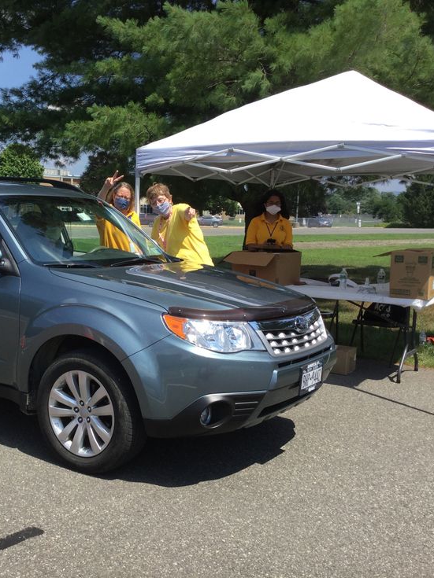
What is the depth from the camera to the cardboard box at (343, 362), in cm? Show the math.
Edges: (344, 345), (344, 375)
Physical size across the view ≈ 30.6 cm
Apparent size = 375 - 345 = 30 px
Focal length ≈ 680 px
Depth = focal length * physical size / apparent size = 680 * 30.6 / 30 = 693.6 cm
